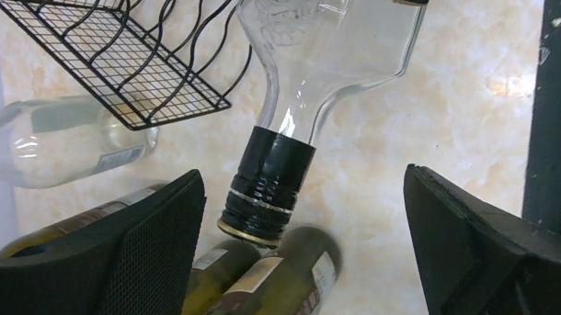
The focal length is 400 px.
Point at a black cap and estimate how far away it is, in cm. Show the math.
Pixel: (277, 158)
Edges: (246, 240), (284, 136)
Size in the image = √((284 − 246)² + (240 − 136)²) = 111 px
True size ≈ 4.4 cm
Distance = focal length × true size / size in the image = 400 × 4.4 / 111 = 15.9 cm
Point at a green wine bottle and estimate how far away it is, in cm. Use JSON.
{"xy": [263, 314], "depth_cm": 29.8}
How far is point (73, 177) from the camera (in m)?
0.403
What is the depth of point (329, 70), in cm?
16.0
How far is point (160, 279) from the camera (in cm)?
10.1
